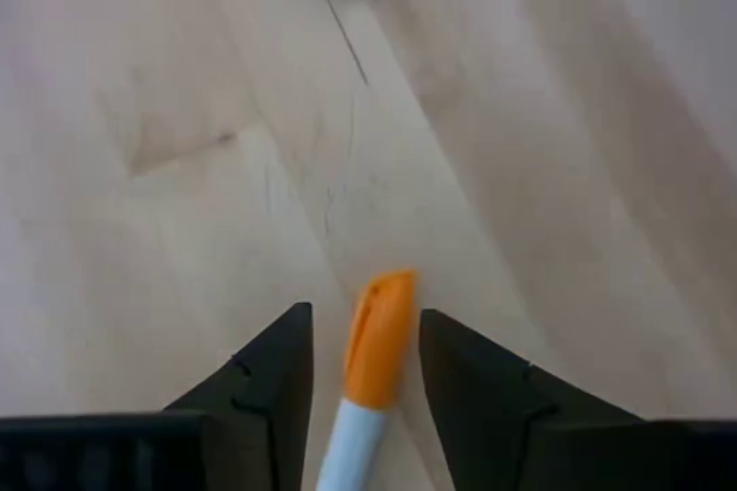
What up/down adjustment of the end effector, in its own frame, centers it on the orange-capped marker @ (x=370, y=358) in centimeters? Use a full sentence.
To line the gripper up with the orange-capped marker @ (x=370, y=358) in its own frame, it must move 1.3 cm down.
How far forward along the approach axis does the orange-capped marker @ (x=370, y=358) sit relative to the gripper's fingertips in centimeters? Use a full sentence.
In the pointing direction, the distance still to close between the jaws and the orange-capped marker @ (x=370, y=358) is 0.6 cm.
